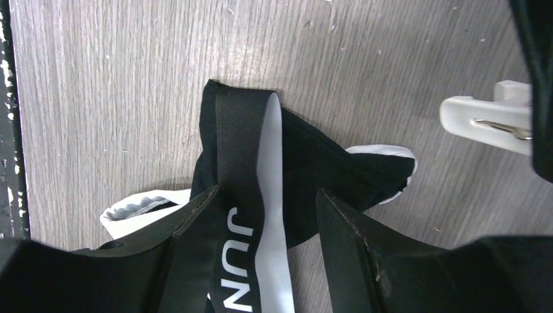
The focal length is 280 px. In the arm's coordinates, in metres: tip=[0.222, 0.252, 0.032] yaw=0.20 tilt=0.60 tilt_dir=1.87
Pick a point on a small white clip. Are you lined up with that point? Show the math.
Small white clip: pixel (492, 123)
Going straight down, the gripper lands at: (267, 194)
Gap right in the image ~ 0.095 m
Gap up in the image ~ 0.041 m
Image right, in the arm's axes = (cos(yaw), sin(yaw)) = (cos(0.20), sin(0.20)) = (0.980, 0.199)
Image up, in the arm's axes = (-sin(yaw), cos(yaw)) = (-0.199, 0.980)
Move = gap right * image right + gap up * image up = 0.095 * (0.980, 0.199) + 0.041 * (-0.199, 0.980) = (0.085, 0.059) m
Goal = tip + move = (0.222, 0.252) + (0.085, 0.059) = (0.307, 0.311) m
Length of the move = sqrt(0.085**2 + 0.059**2) = 0.103 m
Lined up (within 0.02 m)? 0.103 >= 0.02, so no
